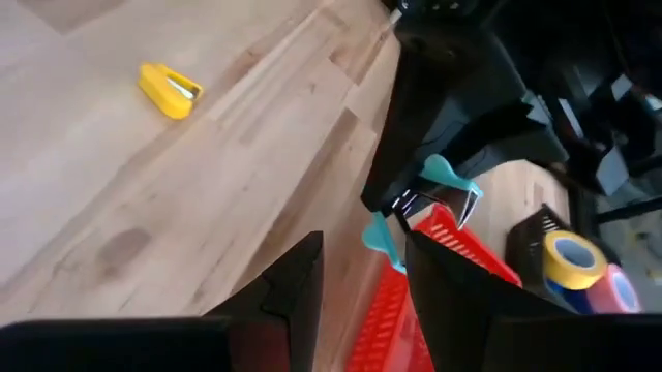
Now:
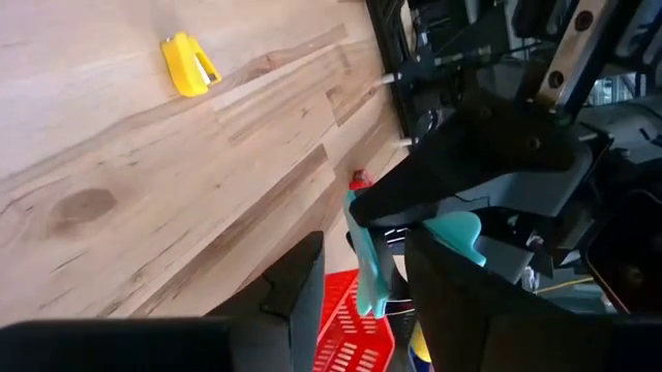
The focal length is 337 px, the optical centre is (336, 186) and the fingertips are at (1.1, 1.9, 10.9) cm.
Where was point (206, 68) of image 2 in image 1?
[184, 85]
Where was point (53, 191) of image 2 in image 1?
[89, 245]
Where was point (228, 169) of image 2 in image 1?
[251, 169]
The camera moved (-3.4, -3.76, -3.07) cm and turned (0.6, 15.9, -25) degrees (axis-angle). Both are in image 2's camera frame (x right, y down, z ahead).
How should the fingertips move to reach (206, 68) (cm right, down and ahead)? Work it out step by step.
Match in image 1: (184, 85)
Lens distortion: small
With the camera's turn undone = (184, 85) rotated by (-0.6, -15.9, 25) degrees = (127, -13)
Disparity in y = -13 - 68 = -81 px
Pixels from centre = -13 - 186 = -199 px
Depth = (focal length · move down - pixels from centre · move ahead) / disparity = (337 · (-3.76) - (-199) · (-3.07)) / (-81) = (-1267.12 - 610.93) / (-81) = -1878.05 / (-81) = 23.2 cm
Right of the camera = (x - centre x) · depth / focal length = (206 - 336) · 23.2 / 337 = -8.9 cm
Down from the camera = (y - centre y) · depth / focal length = (68 - 186) · 23.2 / 337 = -8.1 cm
Offset = (right, down, depth) - fingertips = (-8.9, -8.1, 23.2) - (1.1, 1.9, 10.9) = (-10.0, -10.0, 12.3) cm
Between the fingers? no
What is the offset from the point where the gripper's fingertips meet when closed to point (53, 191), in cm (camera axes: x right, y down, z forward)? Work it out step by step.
Match in image 1: (89, 245)
Lens distortion: small
With the camera's turn undone = (89, 245) rotated by (-0.6, -15.9, 25) degrees = (-99, 98)
Disparity in x = -99 - 53 = -152 px
Pixels from centre = -99 - 336 = -435 px
Depth = (focal length · move right - pixels from centre · move ahead) / disparity = (337 · (-3.4) - (-435) · (-3.07)) / (-152) = (-1145.8 - 1335.45) / (-152) = -2481.25 / (-152) = 16.3 cm
Right of the camera ≈ -13.9 cm
Down from the camera ≈ 0.3 cm
Offset = (right, down, depth) - fingertips = (-13.9, 0.3, 16.3) - (1.1, 1.9, 10.9) = (-15.0, -1.6, 5.4) cm
Between the fingers? no
